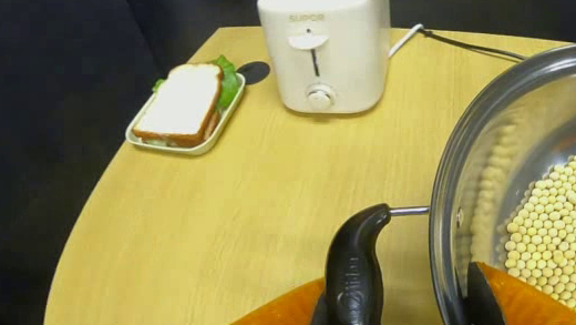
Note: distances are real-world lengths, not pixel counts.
**Question:** The point at (320, 236) and the point at (335, 51): distance? Roughly is fine.
**Answer:** 8 inches

**Question:** How far does the point at (320, 236) lie from the point of view of this shot? Roughly is fine.
**Answer:** 12 inches

**Question:** Distance of the point at (296, 12) from the lens? Roughly is fine.
**Answer:** 12 inches

